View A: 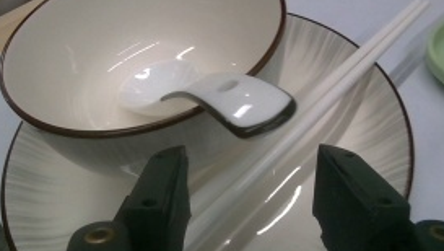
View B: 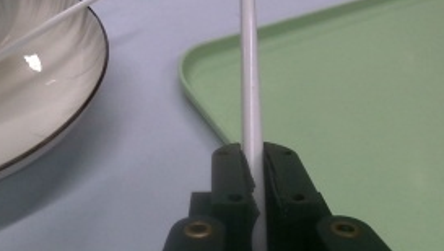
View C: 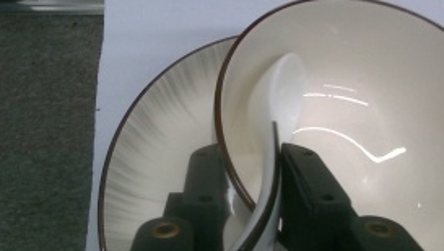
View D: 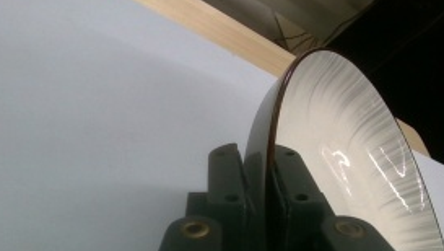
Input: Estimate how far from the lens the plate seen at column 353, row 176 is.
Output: 8.2 in
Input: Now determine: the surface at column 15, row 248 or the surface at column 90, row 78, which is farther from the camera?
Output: The surface at column 90, row 78
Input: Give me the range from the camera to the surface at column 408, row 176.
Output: 8.5 in
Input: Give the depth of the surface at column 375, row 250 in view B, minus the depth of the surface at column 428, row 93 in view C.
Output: -3.7 in
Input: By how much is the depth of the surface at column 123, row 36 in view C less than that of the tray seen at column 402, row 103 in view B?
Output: 1.9 in
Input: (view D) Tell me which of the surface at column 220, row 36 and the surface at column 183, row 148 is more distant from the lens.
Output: The surface at column 220, row 36
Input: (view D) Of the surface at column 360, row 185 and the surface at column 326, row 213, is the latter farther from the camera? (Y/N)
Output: N
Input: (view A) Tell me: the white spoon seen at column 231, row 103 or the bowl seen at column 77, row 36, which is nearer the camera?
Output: The white spoon
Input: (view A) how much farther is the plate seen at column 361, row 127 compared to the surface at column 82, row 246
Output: 4.1 in
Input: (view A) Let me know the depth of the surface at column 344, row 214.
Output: 3.1 in
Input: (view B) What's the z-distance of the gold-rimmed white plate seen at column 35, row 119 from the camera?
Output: 7.6 in
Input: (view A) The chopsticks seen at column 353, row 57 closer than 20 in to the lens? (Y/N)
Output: Y
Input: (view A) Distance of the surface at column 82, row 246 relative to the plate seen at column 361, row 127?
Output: 5.6 in
